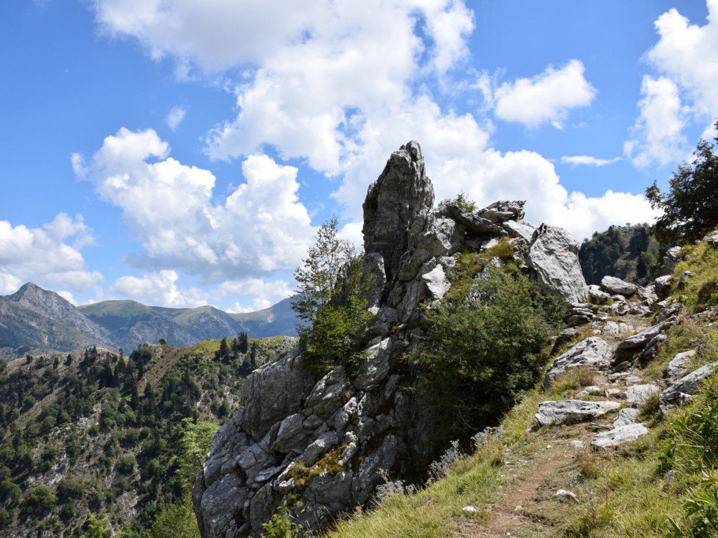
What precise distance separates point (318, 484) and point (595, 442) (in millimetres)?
17421

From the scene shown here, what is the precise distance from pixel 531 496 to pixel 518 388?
10961 mm

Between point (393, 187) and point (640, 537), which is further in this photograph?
point (393, 187)

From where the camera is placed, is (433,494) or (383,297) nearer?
(433,494)

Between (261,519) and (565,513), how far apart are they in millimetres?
22242

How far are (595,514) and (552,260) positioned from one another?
24.9m

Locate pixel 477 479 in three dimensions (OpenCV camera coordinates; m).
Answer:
(3.14, 5.57, 10.34)

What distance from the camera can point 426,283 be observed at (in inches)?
1222

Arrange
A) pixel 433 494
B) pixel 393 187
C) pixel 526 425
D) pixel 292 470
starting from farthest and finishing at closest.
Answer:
pixel 393 187, pixel 292 470, pixel 526 425, pixel 433 494

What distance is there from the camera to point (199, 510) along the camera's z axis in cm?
2793

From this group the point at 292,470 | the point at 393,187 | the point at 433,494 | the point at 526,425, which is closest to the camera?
the point at 433,494

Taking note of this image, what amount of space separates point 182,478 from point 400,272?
52898 mm

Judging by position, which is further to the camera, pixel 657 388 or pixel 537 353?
pixel 537 353

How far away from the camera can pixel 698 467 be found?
6.12 meters

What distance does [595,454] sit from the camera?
9.28m

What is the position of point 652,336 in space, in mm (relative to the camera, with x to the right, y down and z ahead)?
(11802, 2718, 15817)

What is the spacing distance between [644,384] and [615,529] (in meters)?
8.90

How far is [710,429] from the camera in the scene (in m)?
6.33

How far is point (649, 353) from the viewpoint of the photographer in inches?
589

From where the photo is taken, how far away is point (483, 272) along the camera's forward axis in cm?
2904

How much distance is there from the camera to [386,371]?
89.6 ft

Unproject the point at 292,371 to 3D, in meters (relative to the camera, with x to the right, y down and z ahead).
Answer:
(-5.37, 8.25, 31.38)

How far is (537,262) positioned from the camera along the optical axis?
2855cm
